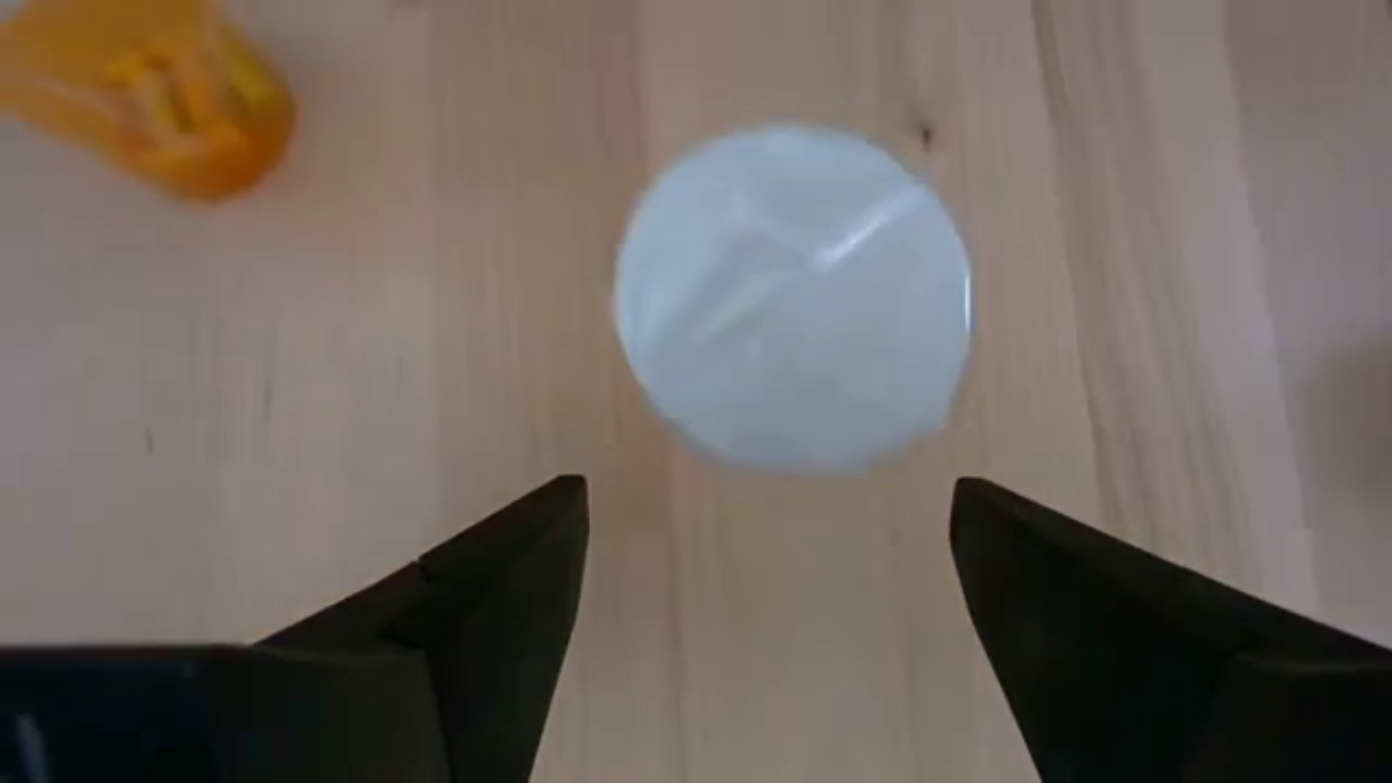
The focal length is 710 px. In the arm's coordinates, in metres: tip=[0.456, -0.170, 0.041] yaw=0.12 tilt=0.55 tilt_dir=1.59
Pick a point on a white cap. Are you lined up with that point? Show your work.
White cap: pixel (794, 283)
Spot straight below the gripper: (739, 526)
Gap right in the image ≈ -0.001 m
Gap up in the image ≈ 0.027 m
Image right, in the arm's axes = (cos(yaw), sin(yaw)) = (cos(0.12), sin(0.12)) = (0.993, 0.120)
Image up, in the arm's axes = (-sin(yaw), cos(yaw)) = (-0.120, 0.993)
Move = gap right × image right + gap up × image up = -0.001 × (0.993, 0.120) + 0.027 × (-0.120, 0.993) = (-0.004, 0.027) m
New position = tip + move = (0.456, -0.170) + (-0.004, 0.027) = (0.452, -0.143) m
Length of the move = √((-0.004)² + 0.027²) = 0.027 m
Lined up (within 0.02 m)? 0.027 ≥ 0.02, so no
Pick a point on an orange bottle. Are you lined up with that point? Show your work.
Orange bottle: pixel (133, 75)
Spot straight below the gripper: (739, 526)
Gap right in the image ≈ -0.113 m
Gap up in the image ≈ 0.079 m
Image right, in the arm's axes = (cos(yaw), sin(yaw)) = (cos(0.12), sin(0.12)) = (0.993, 0.120)
Image up, in the arm's axes = (-sin(yaw), cos(yaw)) = (-0.120, 0.993)
Move = gap right × image right + gap up × image up = -0.113 × (0.993, 0.120) + 0.079 × (-0.120, 0.993) = (-0.122, 0.065) m
New position = tip + move = (0.456, -0.170) + (-0.122, 0.065) = (0.334, -0.105) m
Length of the move = √((-0.122)² + 0.065²) = 0.138 m
Lined up (within 0.02 m)? 0.138 ≥ 0.02, so no
